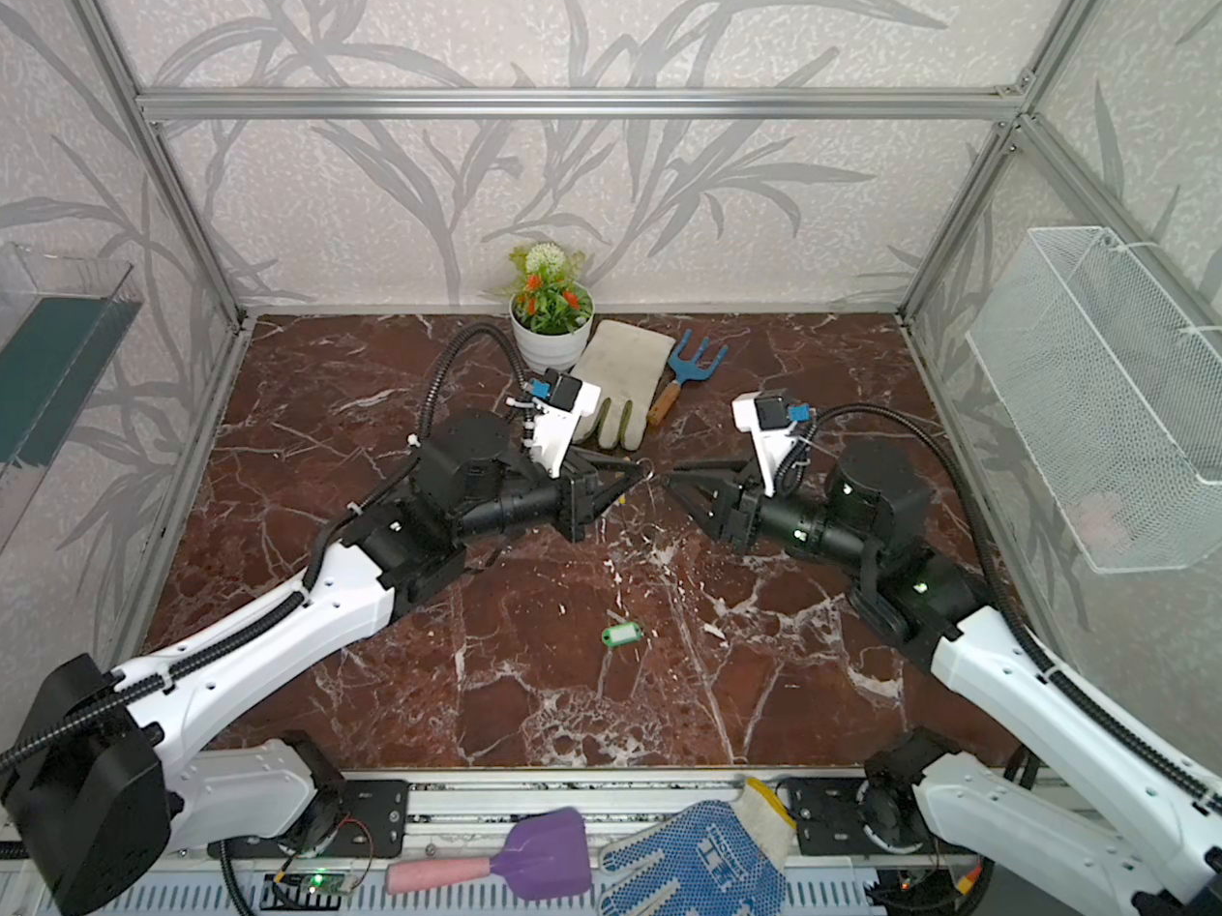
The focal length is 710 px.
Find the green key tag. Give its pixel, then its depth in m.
(616, 635), 0.880 m
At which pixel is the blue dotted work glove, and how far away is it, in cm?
(730, 857), 72.4 cm
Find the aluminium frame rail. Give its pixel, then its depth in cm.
(153, 101), 95.9 cm
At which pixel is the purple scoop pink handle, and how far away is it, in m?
(547, 854), 0.726 m
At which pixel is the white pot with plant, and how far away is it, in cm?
(552, 306), 102.8 cm
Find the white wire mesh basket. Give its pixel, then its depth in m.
(1129, 466), 0.795 m
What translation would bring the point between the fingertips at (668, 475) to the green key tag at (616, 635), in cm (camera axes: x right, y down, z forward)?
-3.5, 22.0, 15.9
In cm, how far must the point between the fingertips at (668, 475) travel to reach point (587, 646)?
28.8
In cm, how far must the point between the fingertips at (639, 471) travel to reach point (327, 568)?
31.1
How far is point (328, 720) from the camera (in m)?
0.818
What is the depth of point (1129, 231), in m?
0.809
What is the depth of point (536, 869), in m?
0.712
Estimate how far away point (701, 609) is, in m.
0.905
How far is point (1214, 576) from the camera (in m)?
0.719
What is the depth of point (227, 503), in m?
1.005
